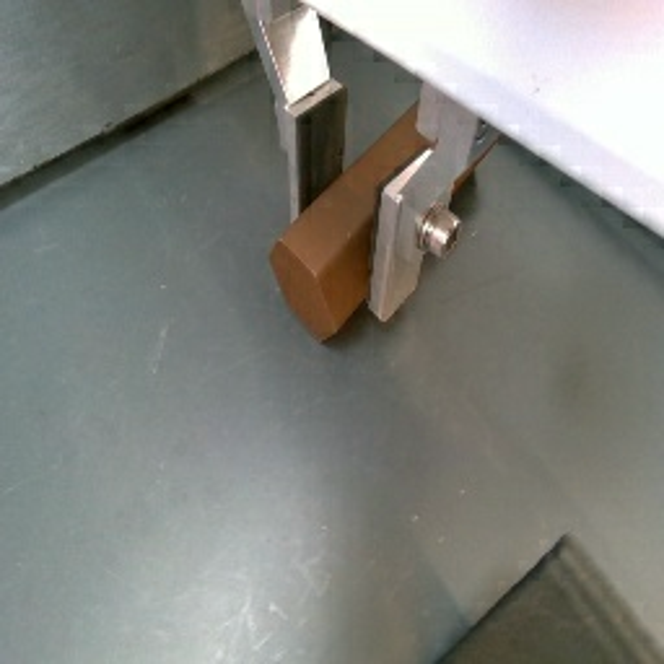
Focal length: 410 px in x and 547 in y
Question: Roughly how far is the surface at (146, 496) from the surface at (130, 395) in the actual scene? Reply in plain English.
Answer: Around 29 mm.

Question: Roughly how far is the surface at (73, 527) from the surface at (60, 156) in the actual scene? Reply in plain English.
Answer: Around 128 mm.

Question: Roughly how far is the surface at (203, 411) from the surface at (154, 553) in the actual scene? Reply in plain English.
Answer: Around 36 mm.

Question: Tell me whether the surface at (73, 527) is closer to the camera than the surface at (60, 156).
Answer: Yes

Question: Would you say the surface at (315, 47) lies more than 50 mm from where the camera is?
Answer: Yes

